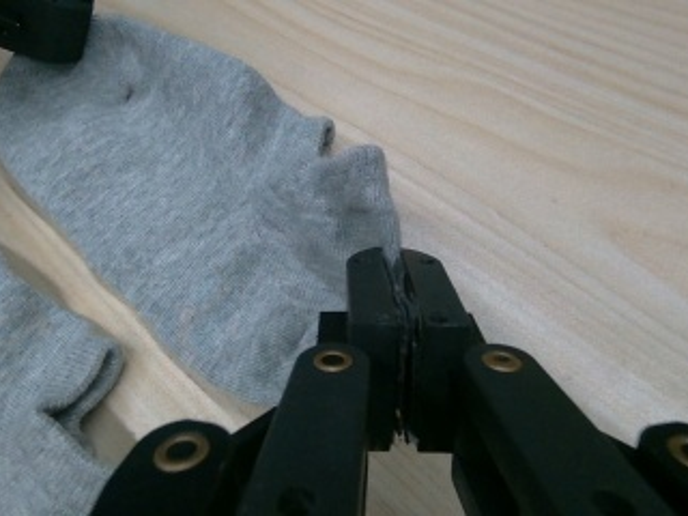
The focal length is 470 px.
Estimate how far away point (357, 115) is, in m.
0.158
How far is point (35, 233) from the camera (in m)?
0.148
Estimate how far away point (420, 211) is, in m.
0.137
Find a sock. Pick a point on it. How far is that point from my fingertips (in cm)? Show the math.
Where the fingertips would meet: at (386, 285), depth: about 11.2 cm
Sock: at (188, 179), depth: about 14.5 cm
Forward = object depth - fingertip depth = 14.5 - 11.2 = 3.3 cm
Right of the fingertips: about -5.9 cm
Down from the fingertips: about -3.1 cm
Total distance = sqrt(forward^2 + right^2 + down^2) = sqrt(3.3^2 + (-5.9)^2 + (-3.1)^2) = 7.4 cm
